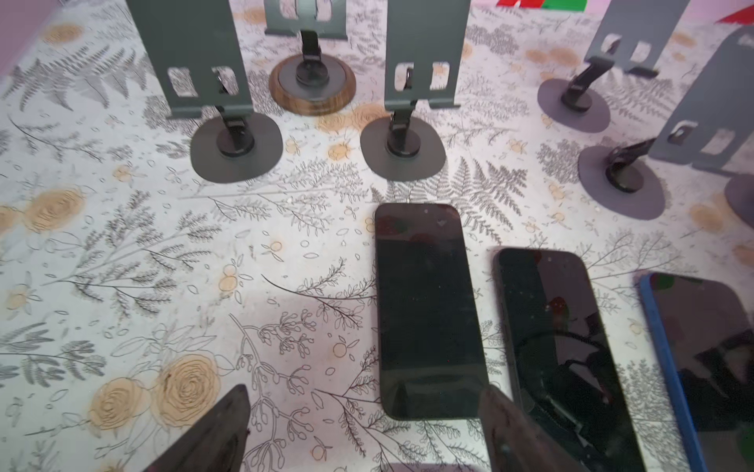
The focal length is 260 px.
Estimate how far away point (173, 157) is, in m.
0.241
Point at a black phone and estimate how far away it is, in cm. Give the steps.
Pixel: (424, 306)
Endpoints: (377, 312), (476, 309)
Apparent size = √((476 - 377)² + (312 - 309)²) = 99 px
Physical size ≈ 7.2 cm
Distance = focal length · physical size / apparent size = 260 · 7.2 / 99 = 18.9 cm
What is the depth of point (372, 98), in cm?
29.1
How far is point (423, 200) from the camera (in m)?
0.240
